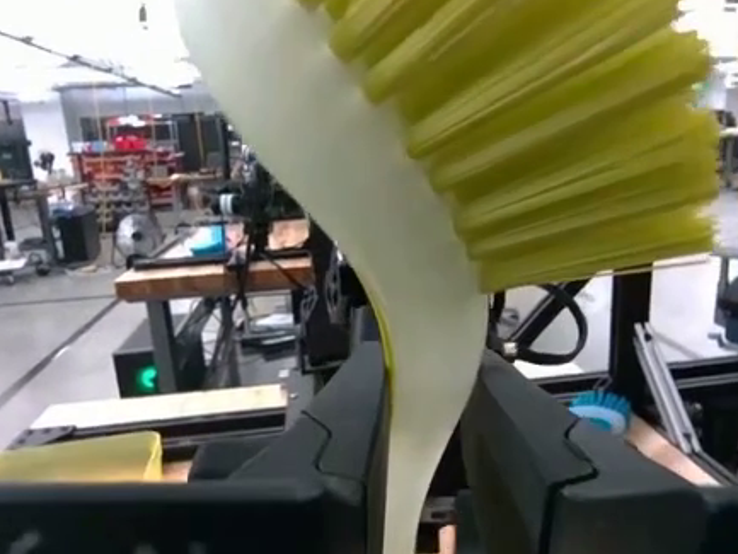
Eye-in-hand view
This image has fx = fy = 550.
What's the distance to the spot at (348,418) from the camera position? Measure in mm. 74
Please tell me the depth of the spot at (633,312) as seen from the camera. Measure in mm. 689
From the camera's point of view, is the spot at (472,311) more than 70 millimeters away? Yes
